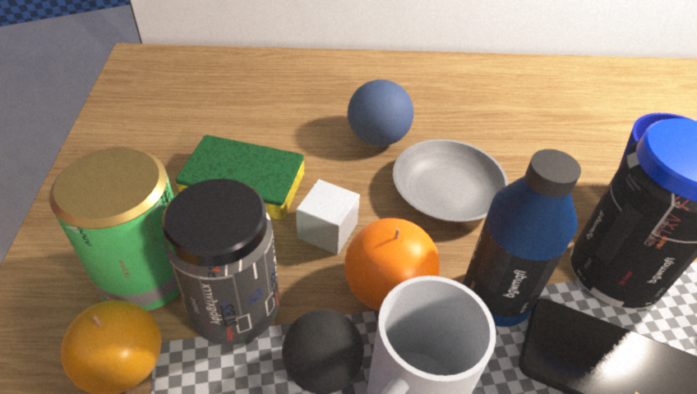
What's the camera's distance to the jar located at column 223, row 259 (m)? I'd say 0.32 m.
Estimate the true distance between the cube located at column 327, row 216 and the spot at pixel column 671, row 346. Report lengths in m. ~0.28 m
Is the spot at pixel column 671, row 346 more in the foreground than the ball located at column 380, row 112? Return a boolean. True
